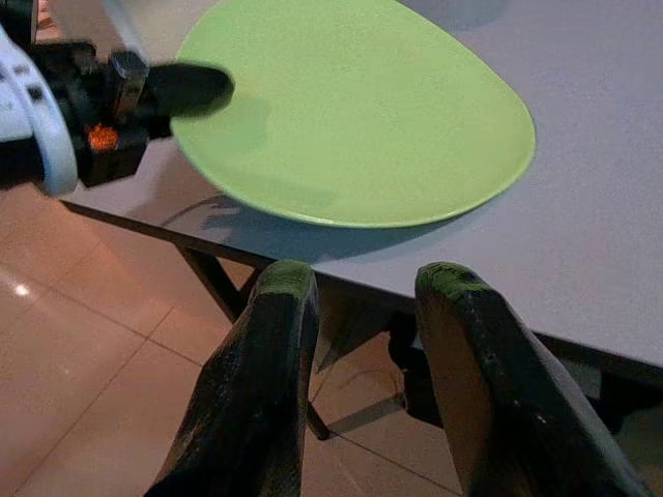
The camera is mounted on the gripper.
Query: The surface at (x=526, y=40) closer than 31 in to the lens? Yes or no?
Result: yes
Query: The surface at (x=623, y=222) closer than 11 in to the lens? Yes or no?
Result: yes
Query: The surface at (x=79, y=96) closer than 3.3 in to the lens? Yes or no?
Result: no
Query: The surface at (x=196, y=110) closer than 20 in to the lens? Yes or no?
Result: yes
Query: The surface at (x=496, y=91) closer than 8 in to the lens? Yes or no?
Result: no
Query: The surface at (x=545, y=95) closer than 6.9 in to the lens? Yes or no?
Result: no
